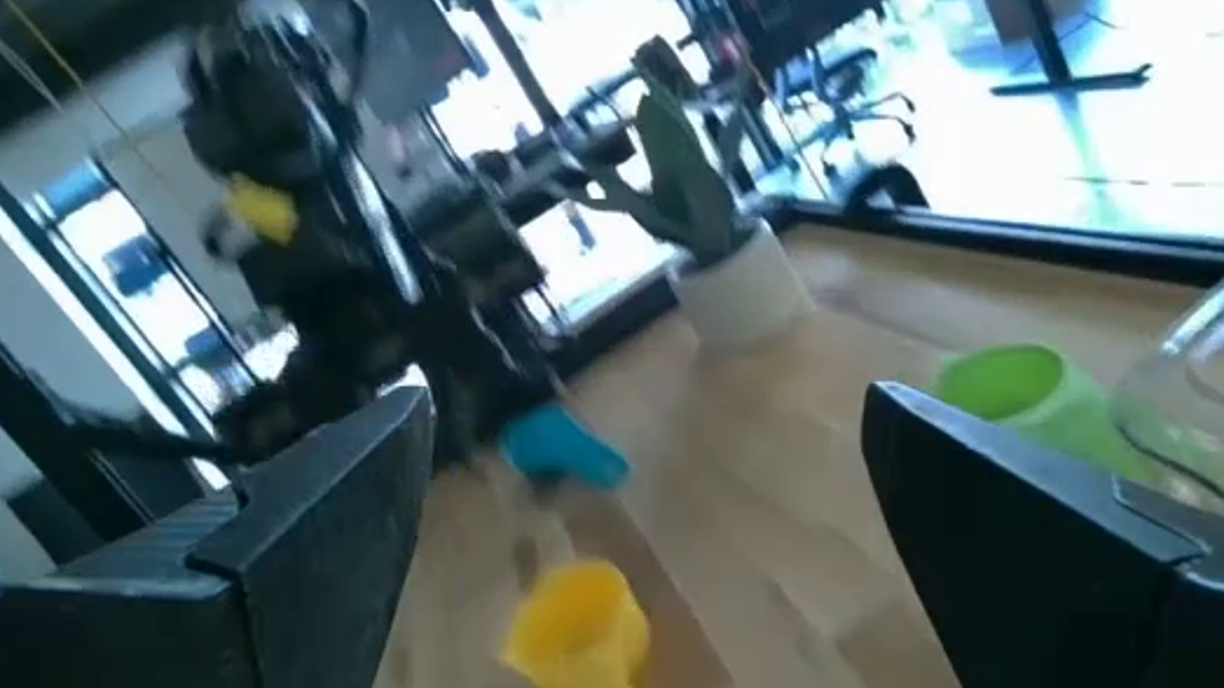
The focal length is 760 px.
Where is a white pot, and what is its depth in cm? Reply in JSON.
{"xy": [743, 296], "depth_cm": 61.9}
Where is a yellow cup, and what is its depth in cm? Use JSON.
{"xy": [581, 635], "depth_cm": 39.4}
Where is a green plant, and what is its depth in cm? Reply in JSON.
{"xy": [686, 211], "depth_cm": 60.6}
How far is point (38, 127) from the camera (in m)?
3.408
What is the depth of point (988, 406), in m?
0.398
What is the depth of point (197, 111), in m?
0.374
